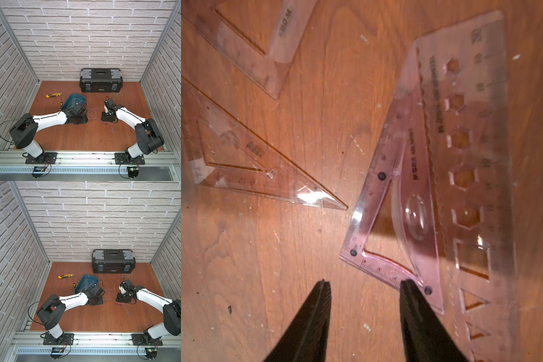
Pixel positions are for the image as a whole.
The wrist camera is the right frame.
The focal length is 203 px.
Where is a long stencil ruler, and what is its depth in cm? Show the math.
Position in the image: (491, 141)
Edge pixels: (360, 193), (509, 186)
Size in pixels = √((509 - 360)² + (193 - 186)²) = 149 px
Actual size ≈ 7.0 cm
Distance from the camera = focal length × actual size / size in pixels = 203 × 7.0 / 149 = 9.5 cm
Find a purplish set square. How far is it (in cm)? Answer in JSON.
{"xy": [418, 188], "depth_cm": 10.2}
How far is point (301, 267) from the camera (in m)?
0.141
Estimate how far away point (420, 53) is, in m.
0.086
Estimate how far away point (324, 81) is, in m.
0.101
